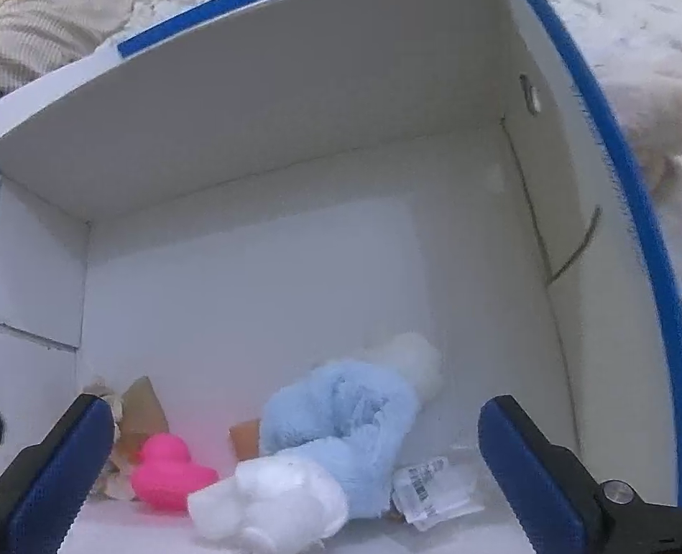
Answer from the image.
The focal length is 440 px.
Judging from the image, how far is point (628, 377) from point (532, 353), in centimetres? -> Around 8.4 cm, point to point.
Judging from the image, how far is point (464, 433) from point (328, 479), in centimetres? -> Around 8.8 cm, point to point.
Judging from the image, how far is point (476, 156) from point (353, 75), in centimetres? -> Around 8.8 cm, point to point.
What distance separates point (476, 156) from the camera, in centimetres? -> 24.9 cm, roughly.
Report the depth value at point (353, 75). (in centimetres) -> Point (353, 75) sits about 21.6 cm away.
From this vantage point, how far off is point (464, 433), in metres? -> Roughly 0.207 m.
